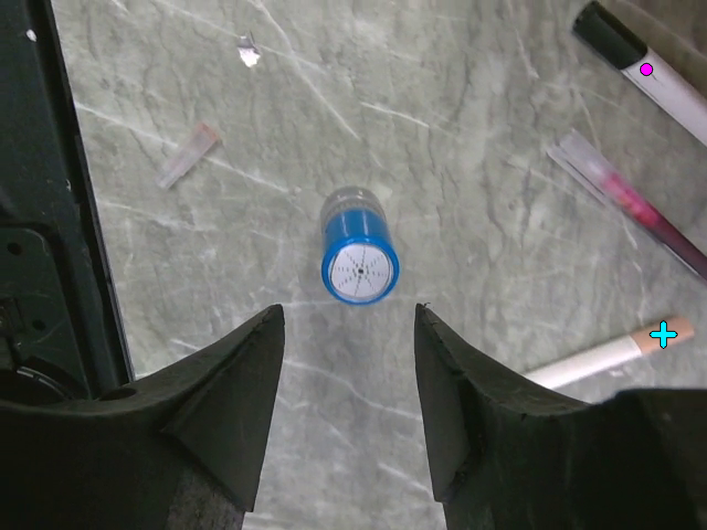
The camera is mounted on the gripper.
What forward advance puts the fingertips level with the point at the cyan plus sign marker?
~4.4 centimetres.
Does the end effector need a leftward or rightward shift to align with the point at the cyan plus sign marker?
Right.
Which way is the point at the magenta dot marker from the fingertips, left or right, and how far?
Right: 12.3 centimetres.
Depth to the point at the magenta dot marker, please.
~17.9 centimetres.
